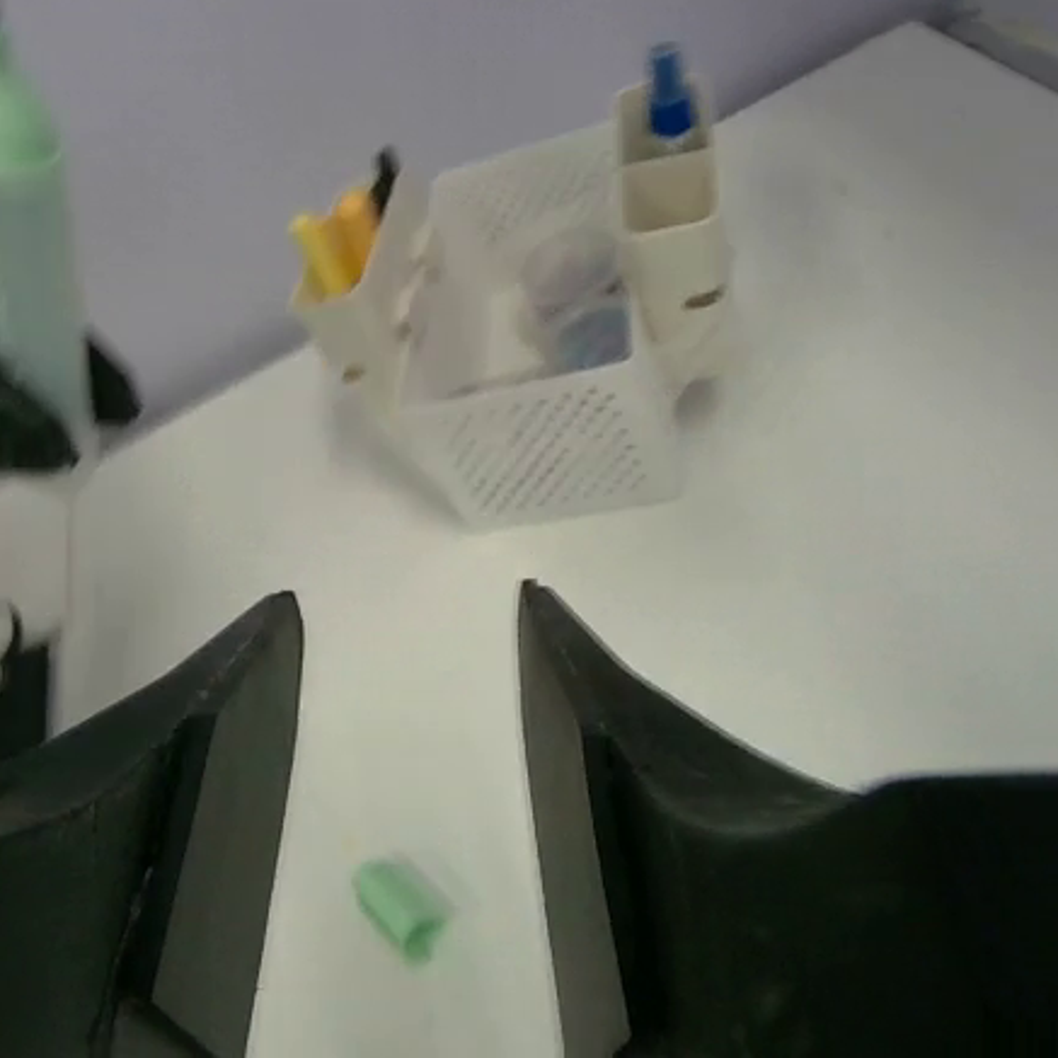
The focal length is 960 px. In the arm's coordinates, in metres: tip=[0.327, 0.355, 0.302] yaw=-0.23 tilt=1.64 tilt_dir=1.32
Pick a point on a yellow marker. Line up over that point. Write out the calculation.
Yellow marker: pixel (306, 228)
Where the gripper would land: (687, 1047)
Error right in the picture ≈ -0.101 m
Error up in the picture ≈ 0.331 m
Picture right, in the arm's axes = (cos(yaw), sin(yaw)) = (cos(-0.23), sin(-0.23)) = (0.974, -0.228)
Picture up, in the arm's axes = (-sin(yaw), cos(yaw)) = (0.228, 0.974)
Move = error right × picture right + error up × picture up = -0.101 × (0.974, -0.228) + 0.331 × (0.228, 0.974) = (-0.023, 0.345) m
Target = tip + move = (0.327, 0.355) + (-0.023, 0.345) = (0.304, 0.700) m
Length of the move = √((-0.023)² + 0.345²) = 0.346 m
Lined up before the move (within 0.02 m)? 0.346 ≥ 0.02, so no
